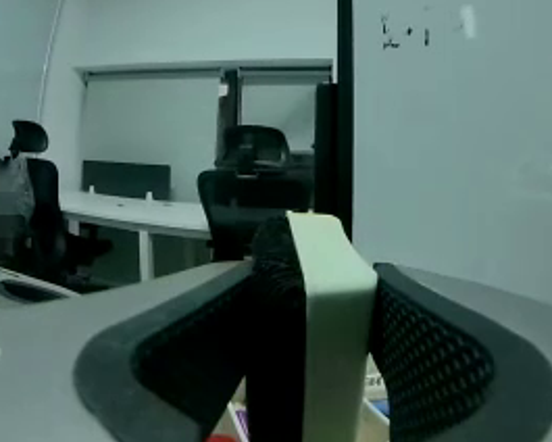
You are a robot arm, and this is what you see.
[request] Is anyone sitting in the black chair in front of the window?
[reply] No, it's empty.
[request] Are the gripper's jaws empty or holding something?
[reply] The jaws are holding a pale and black block-shaped object between them.
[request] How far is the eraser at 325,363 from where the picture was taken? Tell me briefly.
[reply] Somewhere near 0.3 ft.
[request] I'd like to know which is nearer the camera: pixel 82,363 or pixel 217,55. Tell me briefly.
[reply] Pixel 82,363, it seems.
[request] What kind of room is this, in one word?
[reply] Office
